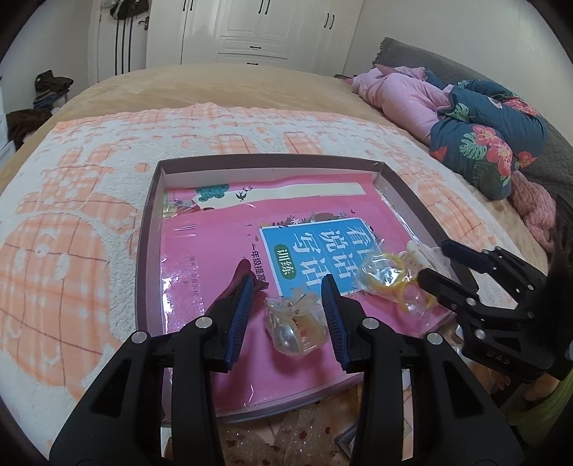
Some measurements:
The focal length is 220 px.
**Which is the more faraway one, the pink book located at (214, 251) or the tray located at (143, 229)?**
the pink book

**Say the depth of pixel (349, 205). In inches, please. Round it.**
10 inches

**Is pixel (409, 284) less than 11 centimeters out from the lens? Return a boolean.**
false

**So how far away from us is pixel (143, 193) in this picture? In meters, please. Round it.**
0.21 meters

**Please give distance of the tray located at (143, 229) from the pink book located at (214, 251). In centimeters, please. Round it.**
6 centimeters

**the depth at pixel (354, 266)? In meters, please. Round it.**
0.20 meters

